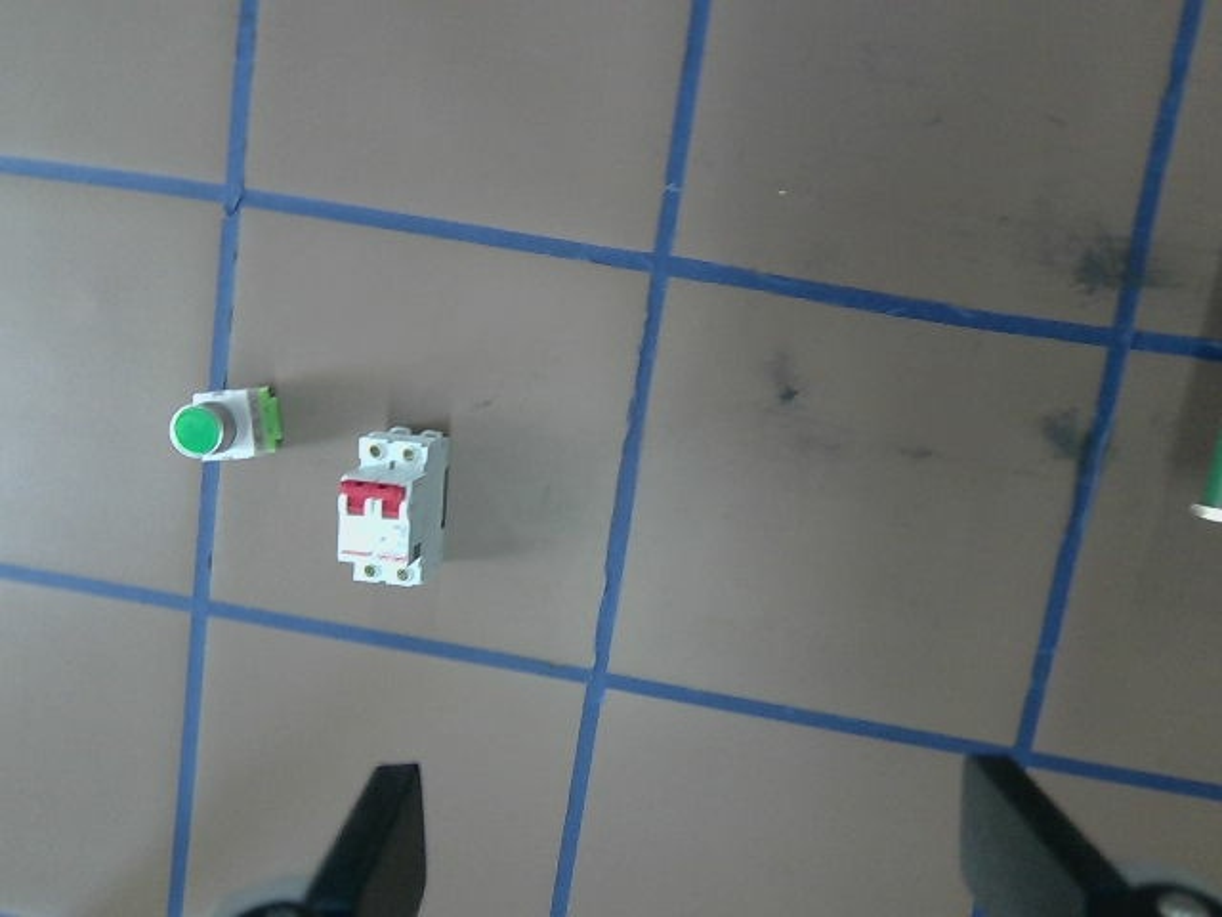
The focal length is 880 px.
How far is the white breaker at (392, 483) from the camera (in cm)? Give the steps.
True size ≈ 8.1 cm
Endpoints: (387, 583), (396, 428)
Apparent size = √((396 - 387)² + (583 - 428)²) = 155 px
Depth = focal length × true size / apparent size = 880 × 8.1 / 155 = 46.0 cm
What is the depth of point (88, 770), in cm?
54.3
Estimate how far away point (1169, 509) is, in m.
0.470
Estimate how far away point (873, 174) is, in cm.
45.8
